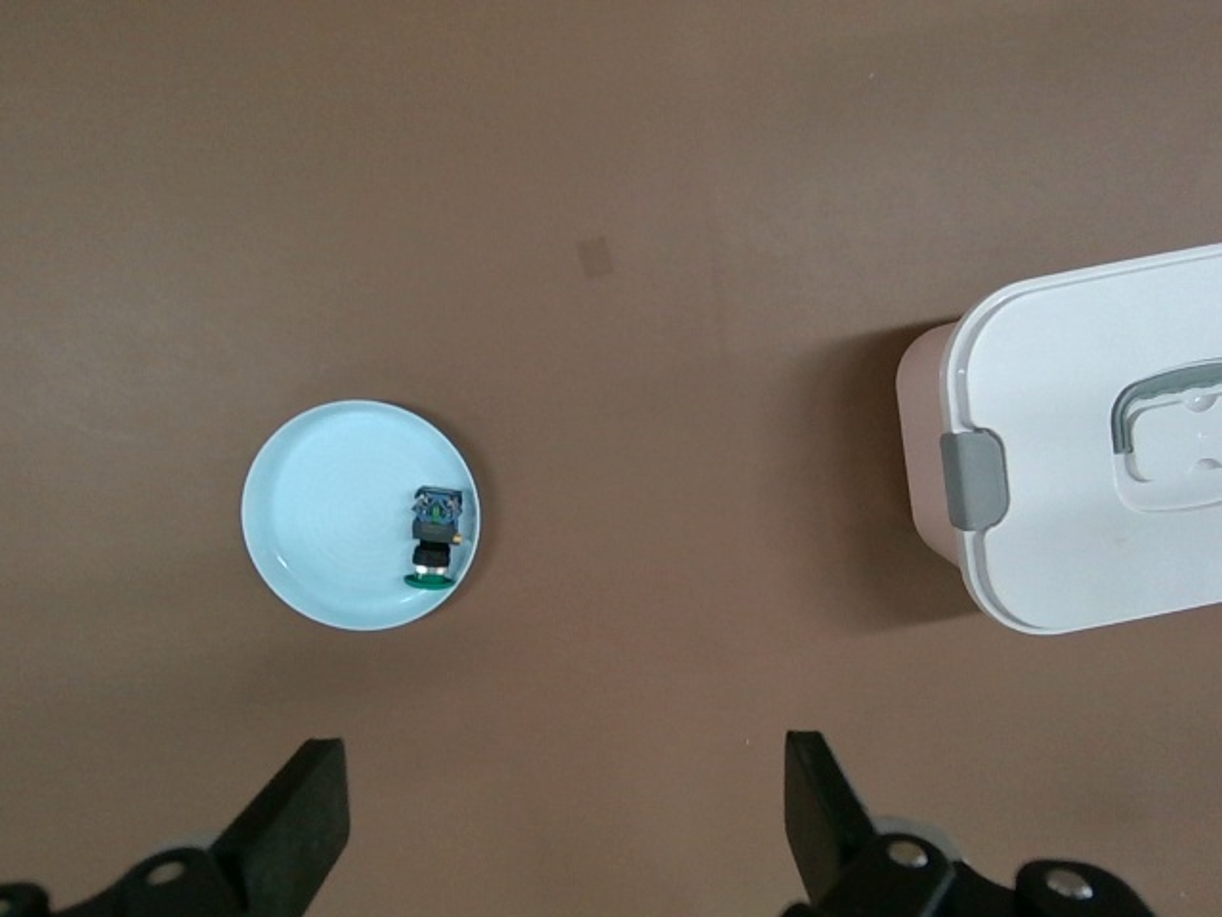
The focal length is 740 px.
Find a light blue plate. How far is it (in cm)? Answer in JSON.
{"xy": [333, 482], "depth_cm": 59.2}
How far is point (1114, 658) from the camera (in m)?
0.66
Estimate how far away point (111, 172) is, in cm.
55.5
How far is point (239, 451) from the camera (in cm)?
58.6
